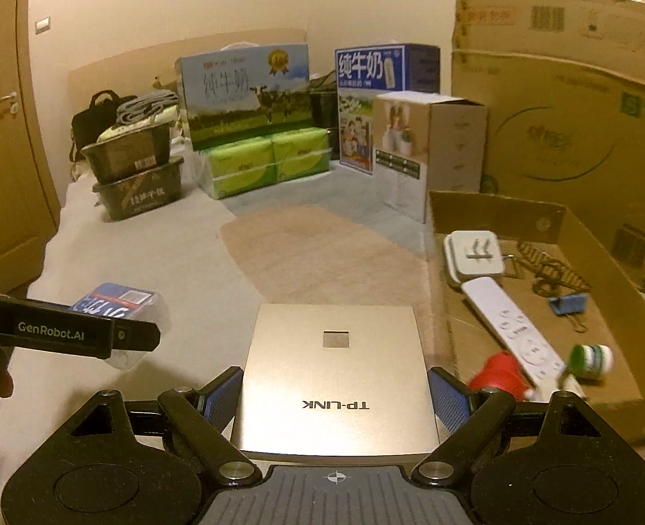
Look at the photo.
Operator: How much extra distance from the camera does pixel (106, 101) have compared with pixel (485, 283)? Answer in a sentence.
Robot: The offset in depth of pixel (106, 101) relative to pixel (485, 283) is 91.1 cm.
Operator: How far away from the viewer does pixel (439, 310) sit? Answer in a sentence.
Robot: Pixel (439, 310) has a depth from the camera of 26.7 cm.
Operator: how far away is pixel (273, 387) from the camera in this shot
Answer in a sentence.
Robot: The camera sees pixel (273, 387) at a depth of 12.6 cm.
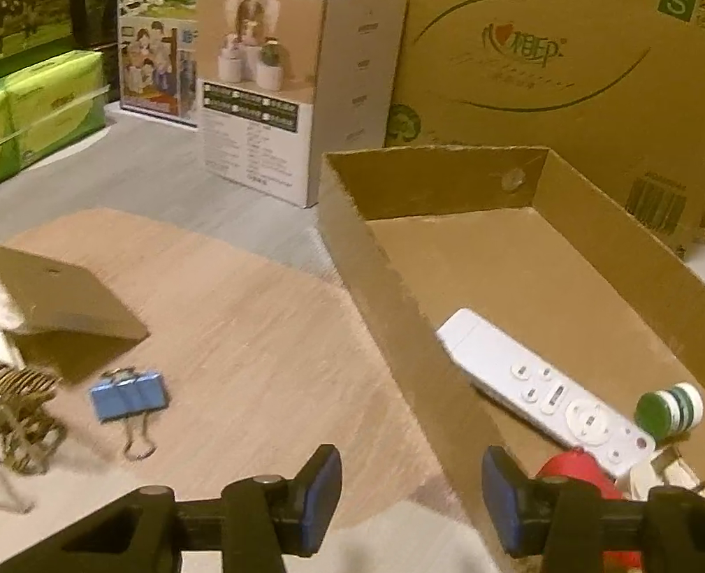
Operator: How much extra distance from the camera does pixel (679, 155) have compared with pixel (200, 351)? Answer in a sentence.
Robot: The offset in depth of pixel (679, 155) relative to pixel (200, 351) is 8.1 cm.
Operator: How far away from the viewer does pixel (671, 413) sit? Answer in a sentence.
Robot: Pixel (671, 413) has a depth from the camera of 25.1 cm.
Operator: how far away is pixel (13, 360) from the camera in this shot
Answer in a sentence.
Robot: The camera sees pixel (13, 360) at a depth of 24.9 cm.
